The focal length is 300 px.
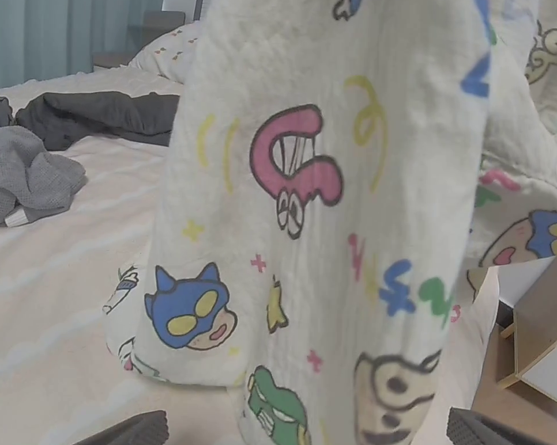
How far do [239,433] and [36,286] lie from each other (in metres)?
0.218

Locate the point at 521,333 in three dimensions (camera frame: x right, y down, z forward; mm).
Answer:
(715, 306, 670)

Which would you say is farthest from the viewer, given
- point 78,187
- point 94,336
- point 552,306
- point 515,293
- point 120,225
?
point 515,293

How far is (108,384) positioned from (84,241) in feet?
0.544

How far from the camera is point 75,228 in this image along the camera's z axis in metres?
0.296

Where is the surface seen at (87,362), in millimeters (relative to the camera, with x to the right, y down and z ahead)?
(-142, 97, 184)

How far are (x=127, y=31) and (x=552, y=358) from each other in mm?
2192

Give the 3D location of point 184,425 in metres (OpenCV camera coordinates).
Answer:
(-0.064, 0.128, 0.162)

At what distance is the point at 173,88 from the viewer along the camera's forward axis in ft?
2.818

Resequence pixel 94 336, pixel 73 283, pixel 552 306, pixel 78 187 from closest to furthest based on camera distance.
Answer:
1. pixel 94 336
2. pixel 73 283
3. pixel 78 187
4. pixel 552 306

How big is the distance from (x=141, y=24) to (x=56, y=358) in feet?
5.672

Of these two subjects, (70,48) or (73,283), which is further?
(70,48)

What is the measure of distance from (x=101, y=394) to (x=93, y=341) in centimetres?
4.6

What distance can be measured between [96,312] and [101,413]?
87mm

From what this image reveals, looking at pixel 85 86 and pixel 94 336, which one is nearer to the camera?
pixel 94 336

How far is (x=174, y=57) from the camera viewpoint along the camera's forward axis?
3.144 feet

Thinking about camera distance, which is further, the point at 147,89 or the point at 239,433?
the point at 147,89

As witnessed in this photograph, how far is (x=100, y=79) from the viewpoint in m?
0.898

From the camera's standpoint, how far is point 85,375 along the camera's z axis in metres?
0.175

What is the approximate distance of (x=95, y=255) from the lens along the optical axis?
270mm

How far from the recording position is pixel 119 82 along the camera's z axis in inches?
33.93

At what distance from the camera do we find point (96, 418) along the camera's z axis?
15.2 centimetres

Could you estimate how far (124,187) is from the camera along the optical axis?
1.249 ft
